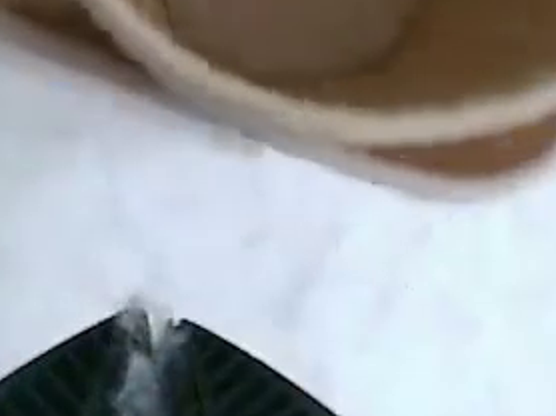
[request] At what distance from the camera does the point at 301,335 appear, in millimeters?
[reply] around 273 mm
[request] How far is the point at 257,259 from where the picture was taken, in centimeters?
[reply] around 26.8 cm
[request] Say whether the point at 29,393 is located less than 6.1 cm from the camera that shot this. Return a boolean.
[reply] false
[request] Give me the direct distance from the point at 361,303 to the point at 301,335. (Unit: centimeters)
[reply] around 2.0 cm
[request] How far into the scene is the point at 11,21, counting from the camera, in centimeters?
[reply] around 25.2 cm
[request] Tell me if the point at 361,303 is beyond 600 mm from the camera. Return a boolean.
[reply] false
